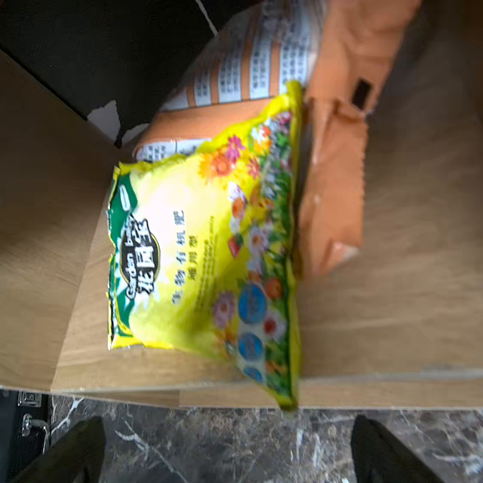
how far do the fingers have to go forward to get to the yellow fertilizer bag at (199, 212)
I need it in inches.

about 2.8 inches

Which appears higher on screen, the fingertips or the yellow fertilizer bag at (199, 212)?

the yellow fertilizer bag at (199, 212)

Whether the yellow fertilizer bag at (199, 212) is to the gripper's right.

no

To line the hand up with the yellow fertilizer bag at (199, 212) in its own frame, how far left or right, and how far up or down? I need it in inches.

left 0.5 inches, then up 1.9 inches

